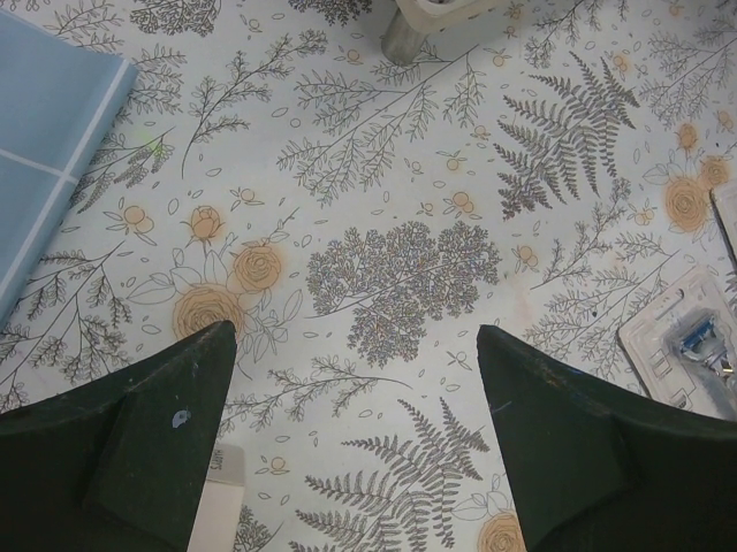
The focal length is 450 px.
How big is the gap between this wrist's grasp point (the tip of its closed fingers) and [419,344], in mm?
147

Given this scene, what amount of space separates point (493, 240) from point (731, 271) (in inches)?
8.50

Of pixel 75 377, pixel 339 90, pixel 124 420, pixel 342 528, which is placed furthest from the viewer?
pixel 339 90

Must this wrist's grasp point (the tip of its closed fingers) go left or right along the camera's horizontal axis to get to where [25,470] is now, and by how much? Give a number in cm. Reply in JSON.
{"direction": "left", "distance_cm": 4.1}

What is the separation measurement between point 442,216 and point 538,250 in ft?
0.246

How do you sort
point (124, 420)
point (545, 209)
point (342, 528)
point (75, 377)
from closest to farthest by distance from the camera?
1. point (124, 420)
2. point (75, 377)
3. point (342, 528)
4. point (545, 209)

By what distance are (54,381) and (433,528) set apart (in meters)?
0.236

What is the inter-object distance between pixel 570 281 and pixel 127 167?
0.974 ft

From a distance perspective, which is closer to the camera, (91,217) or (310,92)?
(91,217)

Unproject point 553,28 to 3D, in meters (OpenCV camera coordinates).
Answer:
(0.145, -0.189, 0.335)

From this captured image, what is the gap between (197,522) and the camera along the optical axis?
0.650ft

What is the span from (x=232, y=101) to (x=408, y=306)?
166 mm

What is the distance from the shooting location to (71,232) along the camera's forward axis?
0.244 m

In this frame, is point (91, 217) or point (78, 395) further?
point (91, 217)

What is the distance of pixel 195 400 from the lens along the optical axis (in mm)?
115

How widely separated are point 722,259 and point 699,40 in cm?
18.3

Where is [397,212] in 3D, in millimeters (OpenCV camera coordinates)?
(25, -44, 292)

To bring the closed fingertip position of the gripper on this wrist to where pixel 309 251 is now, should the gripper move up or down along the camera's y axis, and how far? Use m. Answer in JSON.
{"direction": "up", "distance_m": 0.036}

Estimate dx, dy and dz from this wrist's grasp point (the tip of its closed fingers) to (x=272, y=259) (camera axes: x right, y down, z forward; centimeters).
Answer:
(-5.1, -3.0, 12.1)

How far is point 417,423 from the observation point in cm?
28.4

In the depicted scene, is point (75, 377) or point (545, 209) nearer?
point (75, 377)

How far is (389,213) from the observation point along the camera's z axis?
0.291 metres

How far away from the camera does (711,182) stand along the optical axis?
0.361 meters

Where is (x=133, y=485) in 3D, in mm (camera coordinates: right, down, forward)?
(-43, 39, 84)

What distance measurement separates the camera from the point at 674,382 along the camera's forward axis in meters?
0.333

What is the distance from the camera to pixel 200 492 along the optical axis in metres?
0.120

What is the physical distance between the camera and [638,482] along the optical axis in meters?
0.065
